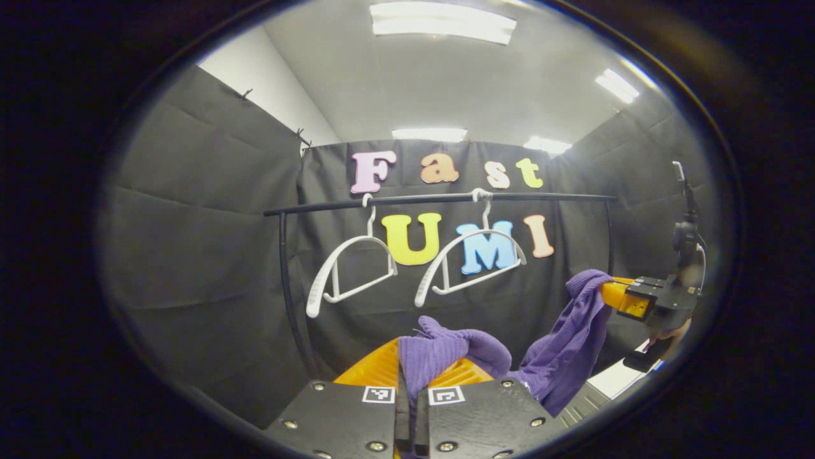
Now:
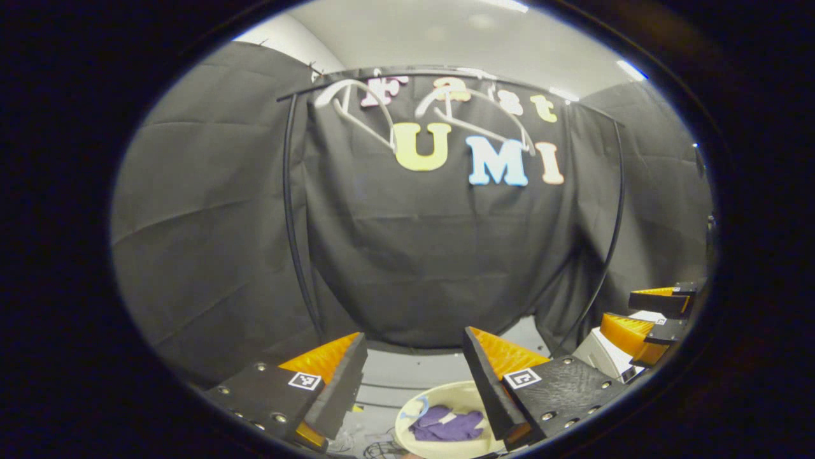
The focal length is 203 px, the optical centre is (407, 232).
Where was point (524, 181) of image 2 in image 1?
[516, 262]
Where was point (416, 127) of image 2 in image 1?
[407, 219]
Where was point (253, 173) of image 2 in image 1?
[250, 266]
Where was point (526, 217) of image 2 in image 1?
[519, 295]
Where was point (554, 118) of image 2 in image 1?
[540, 183]
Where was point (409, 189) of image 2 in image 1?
[404, 284]
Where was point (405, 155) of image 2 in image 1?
[398, 250]
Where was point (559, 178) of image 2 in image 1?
[549, 250]
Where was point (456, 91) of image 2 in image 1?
[444, 170]
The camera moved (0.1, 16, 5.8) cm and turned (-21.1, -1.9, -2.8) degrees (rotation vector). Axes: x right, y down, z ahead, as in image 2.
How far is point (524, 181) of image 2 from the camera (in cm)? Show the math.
In image 1: (516, 262)
Lens distortion: too large to triangulate
Estimated depth: about 100.4 cm
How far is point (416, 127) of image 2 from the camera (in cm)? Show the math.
In image 1: (407, 219)
Lens distortion: too large to triangulate
Estimated depth: about 97.4 cm
